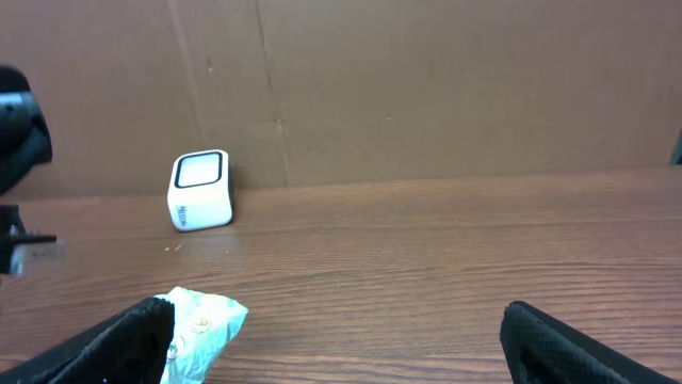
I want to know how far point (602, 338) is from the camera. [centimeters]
29.2 cm
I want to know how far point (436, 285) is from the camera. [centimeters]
37.1 cm
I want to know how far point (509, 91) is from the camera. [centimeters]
54.8 cm
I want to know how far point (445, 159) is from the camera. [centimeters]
60.6 cm
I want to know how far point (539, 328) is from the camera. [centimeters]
7.7 cm
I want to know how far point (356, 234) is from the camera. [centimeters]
47.8 cm
